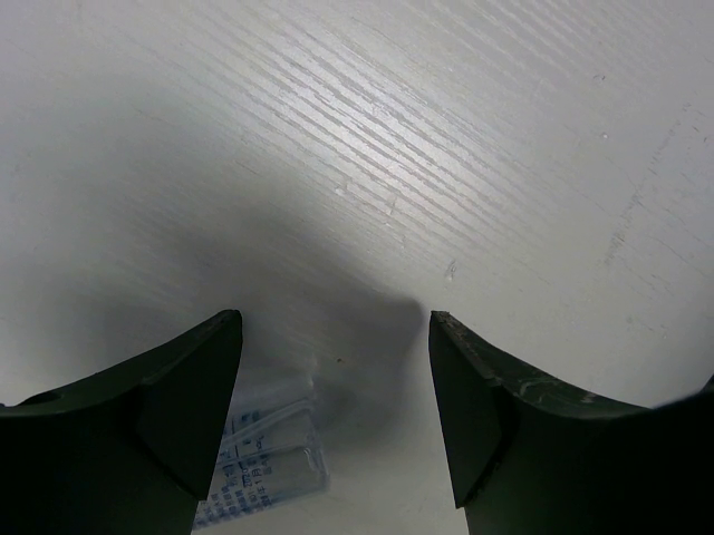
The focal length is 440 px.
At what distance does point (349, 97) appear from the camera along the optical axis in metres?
0.141

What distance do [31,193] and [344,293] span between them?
104mm

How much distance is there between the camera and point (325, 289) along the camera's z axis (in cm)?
15.5

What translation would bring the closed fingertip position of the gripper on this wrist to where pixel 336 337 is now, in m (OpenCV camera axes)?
(0.001, 0.007, 0.010)

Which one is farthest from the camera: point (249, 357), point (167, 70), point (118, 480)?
point (249, 357)

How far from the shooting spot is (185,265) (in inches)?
5.76

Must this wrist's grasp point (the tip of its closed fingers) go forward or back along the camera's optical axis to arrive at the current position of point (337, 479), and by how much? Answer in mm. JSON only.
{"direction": "forward", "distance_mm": 23}

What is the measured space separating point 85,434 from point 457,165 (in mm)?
131

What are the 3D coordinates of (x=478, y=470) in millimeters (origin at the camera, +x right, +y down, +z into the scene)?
(27, 42, 91)

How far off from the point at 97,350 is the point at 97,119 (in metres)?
0.076

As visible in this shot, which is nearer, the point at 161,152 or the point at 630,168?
the point at 161,152

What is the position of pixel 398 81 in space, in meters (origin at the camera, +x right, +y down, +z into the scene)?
(0.016, -0.062, 0.142)

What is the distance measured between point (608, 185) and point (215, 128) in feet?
0.461

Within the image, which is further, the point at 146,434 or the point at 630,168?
the point at 630,168

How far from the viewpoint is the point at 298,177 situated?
14.5 centimetres

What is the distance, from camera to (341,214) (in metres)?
0.150

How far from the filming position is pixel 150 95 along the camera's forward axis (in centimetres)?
13.3

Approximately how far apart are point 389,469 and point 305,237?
100 millimetres

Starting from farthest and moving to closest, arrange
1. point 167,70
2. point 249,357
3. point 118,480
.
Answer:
point 249,357, point 167,70, point 118,480

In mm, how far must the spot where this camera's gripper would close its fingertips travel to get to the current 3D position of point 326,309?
8

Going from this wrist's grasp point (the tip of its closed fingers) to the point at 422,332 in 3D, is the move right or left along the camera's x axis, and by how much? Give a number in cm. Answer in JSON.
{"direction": "right", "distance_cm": 3.3}

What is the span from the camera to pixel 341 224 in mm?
150

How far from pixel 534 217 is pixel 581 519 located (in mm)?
121

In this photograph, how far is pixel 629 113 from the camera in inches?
6.13

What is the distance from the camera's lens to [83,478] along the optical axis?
6.4 centimetres

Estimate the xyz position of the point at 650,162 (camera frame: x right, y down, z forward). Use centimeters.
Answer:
(11.2, -4.1, 16.1)

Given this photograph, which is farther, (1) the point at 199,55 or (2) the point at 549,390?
(1) the point at 199,55
